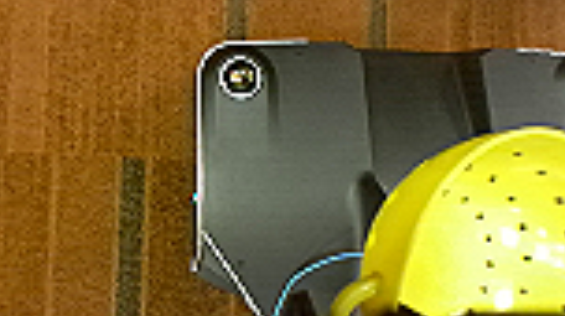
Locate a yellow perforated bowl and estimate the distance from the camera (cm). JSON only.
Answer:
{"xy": [492, 232], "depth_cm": 15.5}

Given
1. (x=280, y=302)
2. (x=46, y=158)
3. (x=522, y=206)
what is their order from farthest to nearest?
(x=46, y=158) → (x=280, y=302) → (x=522, y=206)

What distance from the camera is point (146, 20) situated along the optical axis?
0.692 m

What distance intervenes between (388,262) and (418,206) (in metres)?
0.026

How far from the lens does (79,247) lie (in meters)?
0.659

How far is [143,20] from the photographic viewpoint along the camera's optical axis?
2.265 feet

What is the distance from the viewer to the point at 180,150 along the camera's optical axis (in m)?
0.696

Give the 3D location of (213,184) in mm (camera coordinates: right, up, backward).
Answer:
(-87, -33, -424)

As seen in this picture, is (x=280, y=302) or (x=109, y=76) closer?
(x=280, y=302)

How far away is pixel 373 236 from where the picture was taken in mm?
154

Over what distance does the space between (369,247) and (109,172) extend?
0.645 metres

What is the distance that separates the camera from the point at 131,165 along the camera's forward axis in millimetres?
678

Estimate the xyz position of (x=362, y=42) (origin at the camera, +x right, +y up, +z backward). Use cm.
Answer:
(18.5, 26.8, -78.7)

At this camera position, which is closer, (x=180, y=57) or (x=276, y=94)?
(x=276, y=94)

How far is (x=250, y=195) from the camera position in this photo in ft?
1.410

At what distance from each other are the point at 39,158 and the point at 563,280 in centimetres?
78.2

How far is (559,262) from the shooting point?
0.497ft

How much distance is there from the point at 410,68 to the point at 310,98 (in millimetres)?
189
